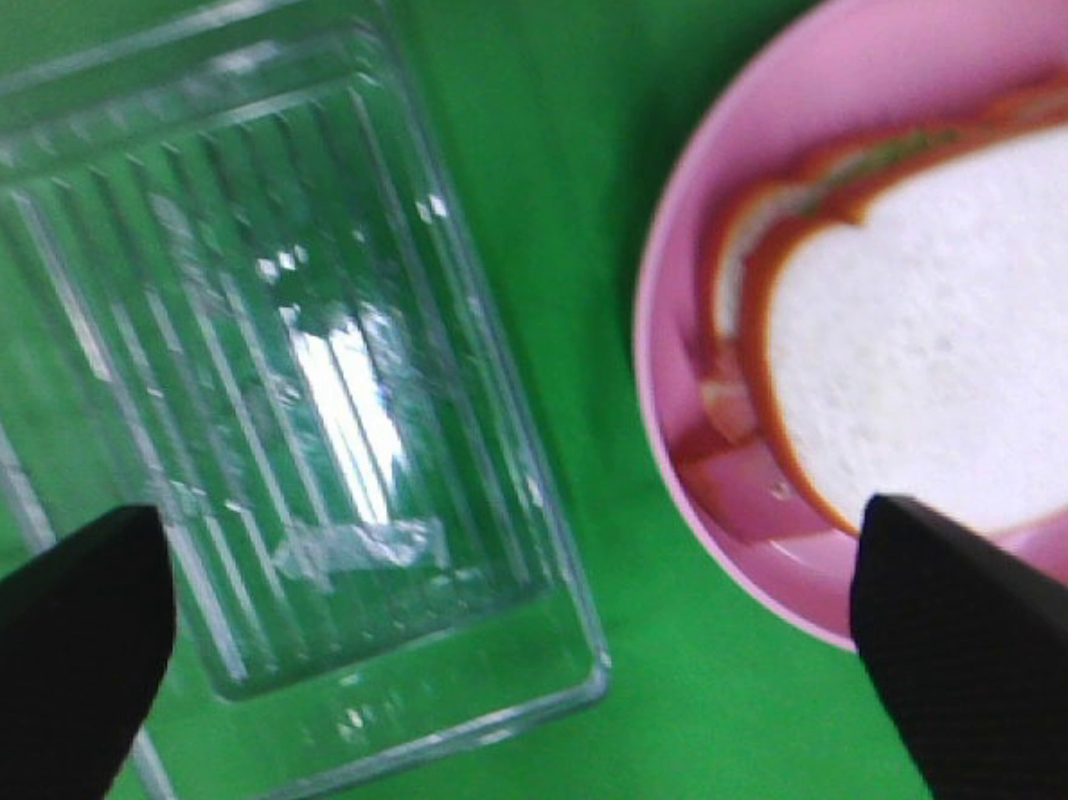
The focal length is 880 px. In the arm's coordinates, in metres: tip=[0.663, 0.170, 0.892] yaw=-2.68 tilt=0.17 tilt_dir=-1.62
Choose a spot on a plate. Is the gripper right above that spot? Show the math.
Plate: at (952, 27)
Spot straight below the gripper: (460, 320)
Offset right in the image ≈ 0.138 m
Offset up in the image ≈ 0.088 m
Image right, in the arm's axes = (cos(yaw), sin(yaw)) = (cos(-2.68), sin(-2.68)) = (-0.895, -0.445)
Image up, in the arm's axes = (-sin(yaw), cos(yaw)) = (0.445, -0.895)
Move = offset right * image right + offset up * image up = 0.138 * (-0.895, -0.445) + 0.088 * (0.445, -0.895) = (-0.084, -0.140) m
New position = tip + move = (0.663, 0.170) + (-0.084, -0.140) = (0.579, 0.030) m
Length of the move = sqrt((-0.084)^2 + (-0.140)^2) = 0.163 m
Lined up (within 0.02 m)? 0.163 >= 0.02, so no
